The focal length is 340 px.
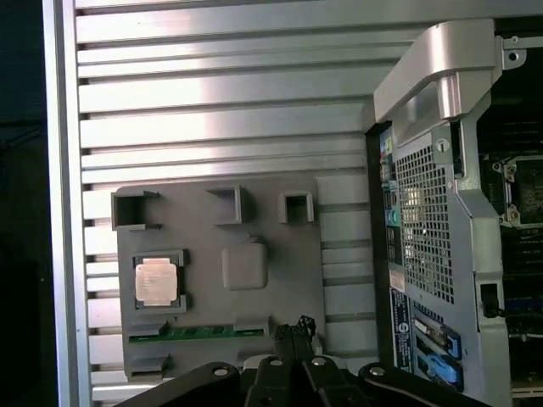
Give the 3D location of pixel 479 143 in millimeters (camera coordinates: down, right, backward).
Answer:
(-67, 218, -346)

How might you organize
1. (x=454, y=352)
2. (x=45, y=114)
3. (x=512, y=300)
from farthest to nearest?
1. (x=45, y=114)
2. (x=512, y=300)
3. (x=454, y=352)

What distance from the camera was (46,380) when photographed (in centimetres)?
118.9

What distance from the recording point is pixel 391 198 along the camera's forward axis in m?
0.327

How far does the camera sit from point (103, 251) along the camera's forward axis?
0.369m

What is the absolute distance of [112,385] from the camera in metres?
0.364

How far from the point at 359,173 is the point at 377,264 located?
10.0cm

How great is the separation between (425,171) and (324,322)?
7.62 inches

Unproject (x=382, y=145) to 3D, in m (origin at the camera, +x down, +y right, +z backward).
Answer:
(-0.064, 0.114, -0.344)

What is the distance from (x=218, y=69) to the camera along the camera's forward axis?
0.373m

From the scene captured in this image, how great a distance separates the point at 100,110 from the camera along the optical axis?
37.4 cm

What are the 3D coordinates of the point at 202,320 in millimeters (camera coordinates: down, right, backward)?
(120, -73, -359)

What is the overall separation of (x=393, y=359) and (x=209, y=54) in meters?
0.384

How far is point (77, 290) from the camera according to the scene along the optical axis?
0.368m

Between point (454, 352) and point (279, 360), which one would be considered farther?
point (454, 352)

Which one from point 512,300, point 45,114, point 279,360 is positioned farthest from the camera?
point 45,114

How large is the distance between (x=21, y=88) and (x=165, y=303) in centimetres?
130.7

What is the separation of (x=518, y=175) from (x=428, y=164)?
0.172m

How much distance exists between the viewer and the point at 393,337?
0.346m

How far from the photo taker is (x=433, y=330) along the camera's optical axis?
0.264 metres

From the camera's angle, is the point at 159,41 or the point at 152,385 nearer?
the point at 152,385

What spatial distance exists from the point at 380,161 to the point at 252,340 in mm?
231
